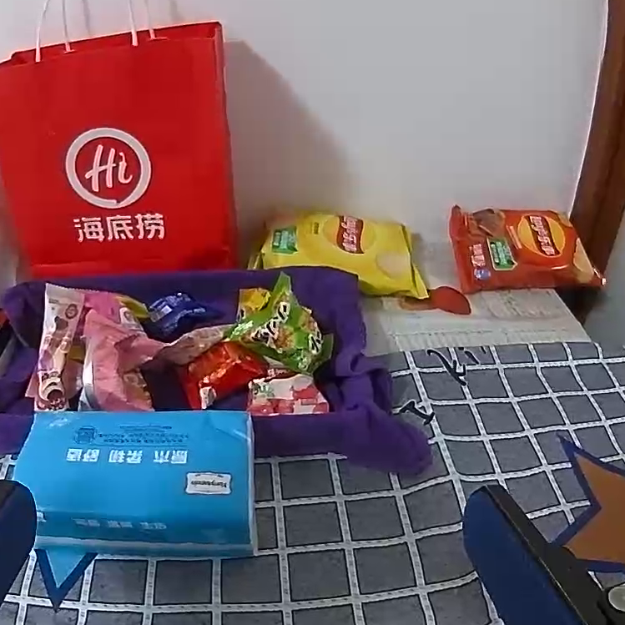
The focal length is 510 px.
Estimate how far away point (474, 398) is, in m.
0.406
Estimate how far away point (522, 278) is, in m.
0.536
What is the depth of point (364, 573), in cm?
29.6
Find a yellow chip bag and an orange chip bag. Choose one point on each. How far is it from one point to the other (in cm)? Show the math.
Yellow chip bag: at (367, 249), depth ~ 54.1 cm
Orange chip bag: at (501, 249), depth ~ 53.8 cm
Offset in the image plane ~ 16.4 cm
Depth offset = 54.1 - 53.8 = 0.3 cm
Distance = sqrt(offset in the image plane**2 + depth offset**2) = sqrt(16.4**2 + 0.3**2) = 16.4 cm
